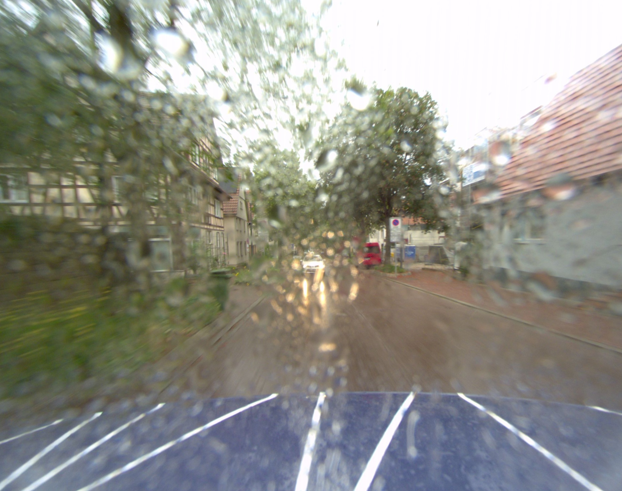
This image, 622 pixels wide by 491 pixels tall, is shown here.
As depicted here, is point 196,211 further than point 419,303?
Yes

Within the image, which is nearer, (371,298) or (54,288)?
(54,288)

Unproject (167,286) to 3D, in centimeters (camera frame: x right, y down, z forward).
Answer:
(-701, 203, 1348)

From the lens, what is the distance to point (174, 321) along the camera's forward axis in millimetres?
5491

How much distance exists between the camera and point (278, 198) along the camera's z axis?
82.2ft

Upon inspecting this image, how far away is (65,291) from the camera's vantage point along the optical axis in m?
6.08

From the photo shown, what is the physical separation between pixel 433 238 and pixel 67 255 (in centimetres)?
3754

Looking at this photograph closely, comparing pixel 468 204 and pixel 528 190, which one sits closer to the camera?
pixel 528 190

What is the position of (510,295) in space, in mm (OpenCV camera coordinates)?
(6714, 1659, 8609)

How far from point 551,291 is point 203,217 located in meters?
16.9

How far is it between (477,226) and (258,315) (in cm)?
2287

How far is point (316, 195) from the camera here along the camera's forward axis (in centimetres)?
2522

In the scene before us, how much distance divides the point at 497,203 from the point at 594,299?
4.14 meters

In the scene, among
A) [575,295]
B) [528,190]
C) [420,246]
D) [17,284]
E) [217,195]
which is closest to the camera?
[17,284]

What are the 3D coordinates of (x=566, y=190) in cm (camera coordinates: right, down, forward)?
(649, -138, 655)

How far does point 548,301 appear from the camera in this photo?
723 centimetres

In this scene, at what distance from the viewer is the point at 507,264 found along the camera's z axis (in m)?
9.04

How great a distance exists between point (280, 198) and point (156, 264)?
1401 centimetres

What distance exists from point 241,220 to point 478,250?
23149mm

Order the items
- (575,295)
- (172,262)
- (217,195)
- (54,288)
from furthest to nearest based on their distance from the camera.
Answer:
(217,195) → (172,262) → (575,295) → (54,288)

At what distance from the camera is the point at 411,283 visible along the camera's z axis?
13090mm

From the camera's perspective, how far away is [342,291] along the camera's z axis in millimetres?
11267

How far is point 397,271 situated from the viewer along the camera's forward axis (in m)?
16.3
